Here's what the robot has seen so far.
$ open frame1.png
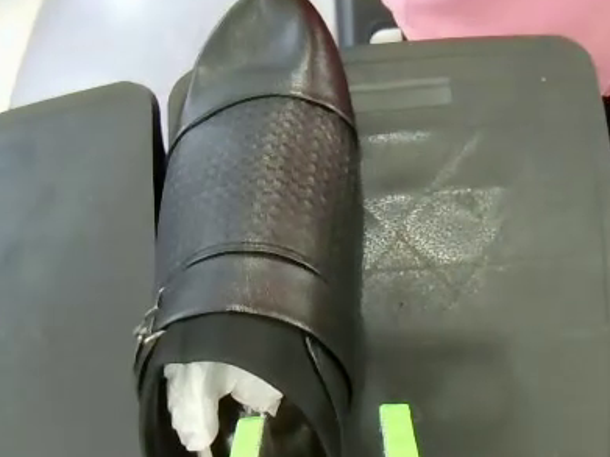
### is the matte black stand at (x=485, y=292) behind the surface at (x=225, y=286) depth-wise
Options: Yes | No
Yes

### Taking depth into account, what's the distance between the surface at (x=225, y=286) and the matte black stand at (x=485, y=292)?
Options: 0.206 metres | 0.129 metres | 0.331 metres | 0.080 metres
0.129 metres

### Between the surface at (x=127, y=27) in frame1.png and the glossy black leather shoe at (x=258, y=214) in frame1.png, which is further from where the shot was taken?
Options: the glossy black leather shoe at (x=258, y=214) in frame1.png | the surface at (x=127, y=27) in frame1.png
the surface at (x=127, y=27) in frame1.png

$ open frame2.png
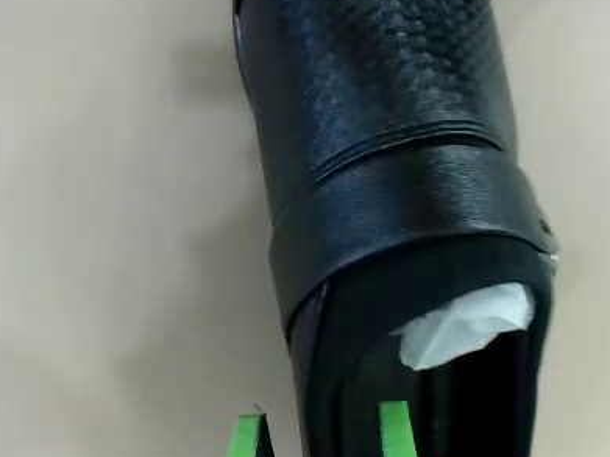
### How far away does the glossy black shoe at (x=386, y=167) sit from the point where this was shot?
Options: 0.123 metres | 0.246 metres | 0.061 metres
0.123 metres

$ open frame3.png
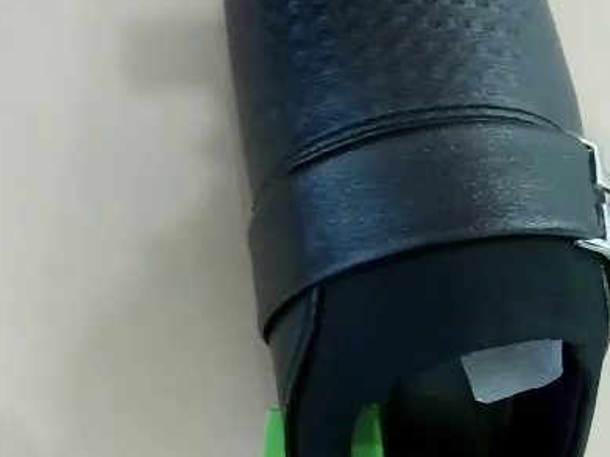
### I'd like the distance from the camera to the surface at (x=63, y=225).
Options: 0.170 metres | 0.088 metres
0.170 metres

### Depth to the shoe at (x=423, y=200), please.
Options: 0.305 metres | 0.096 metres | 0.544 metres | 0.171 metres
0.096 metres

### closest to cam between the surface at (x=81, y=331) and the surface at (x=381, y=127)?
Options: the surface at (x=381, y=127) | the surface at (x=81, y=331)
the surface at (x=381, y=127)

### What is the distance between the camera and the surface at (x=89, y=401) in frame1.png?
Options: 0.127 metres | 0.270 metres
0.270 metres

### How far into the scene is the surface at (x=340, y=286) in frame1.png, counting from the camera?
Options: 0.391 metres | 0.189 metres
0.189 metres

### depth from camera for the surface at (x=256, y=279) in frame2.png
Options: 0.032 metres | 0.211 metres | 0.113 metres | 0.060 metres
0.211 metres

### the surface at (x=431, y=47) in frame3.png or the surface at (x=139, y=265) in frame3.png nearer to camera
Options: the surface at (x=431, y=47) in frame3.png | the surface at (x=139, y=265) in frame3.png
the surface at (x=431, y=47) in frame3.png

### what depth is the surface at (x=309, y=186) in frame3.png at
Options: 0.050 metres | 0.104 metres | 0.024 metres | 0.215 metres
0.104 metres

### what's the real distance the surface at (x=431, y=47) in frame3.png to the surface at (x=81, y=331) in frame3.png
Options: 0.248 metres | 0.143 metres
0.143 metres

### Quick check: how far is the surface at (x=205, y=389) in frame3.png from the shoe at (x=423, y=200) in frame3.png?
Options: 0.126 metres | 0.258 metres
0.126 metres

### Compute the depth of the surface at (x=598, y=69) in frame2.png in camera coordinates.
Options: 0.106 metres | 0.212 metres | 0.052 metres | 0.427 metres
0.212 metres

